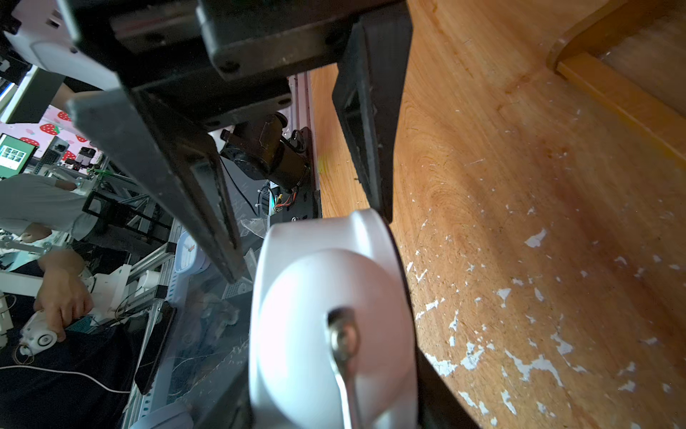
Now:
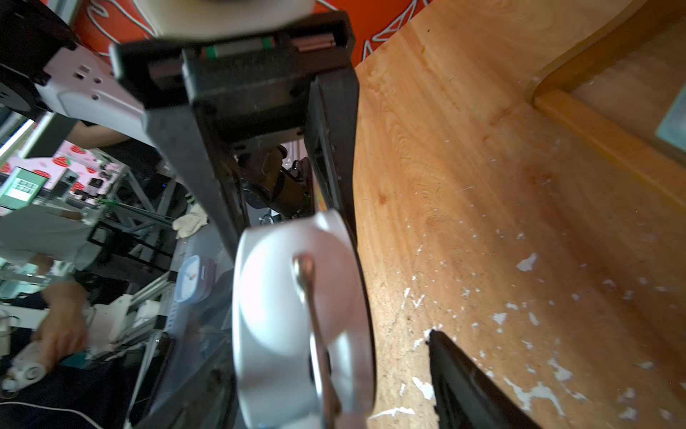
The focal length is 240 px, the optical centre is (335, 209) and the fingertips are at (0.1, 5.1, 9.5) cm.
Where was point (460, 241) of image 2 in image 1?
[467, 216]
